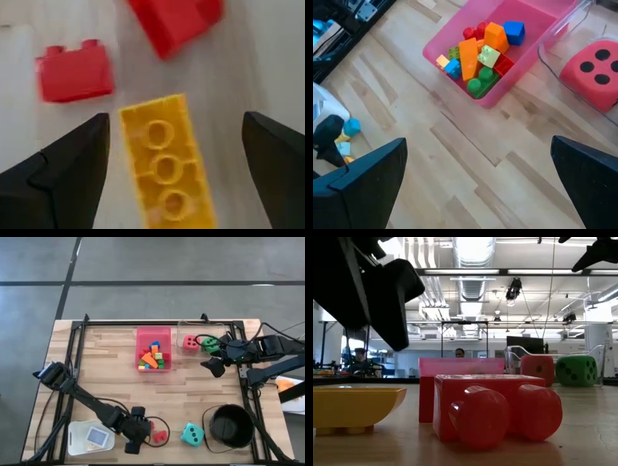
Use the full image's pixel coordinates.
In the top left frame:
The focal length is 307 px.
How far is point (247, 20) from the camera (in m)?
0.17
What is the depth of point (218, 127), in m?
0.16
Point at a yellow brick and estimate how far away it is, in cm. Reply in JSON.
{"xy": [166, 172], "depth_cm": 13.8}
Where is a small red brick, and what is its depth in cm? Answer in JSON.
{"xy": [74, 73], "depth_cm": 13.1}
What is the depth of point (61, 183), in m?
0.06
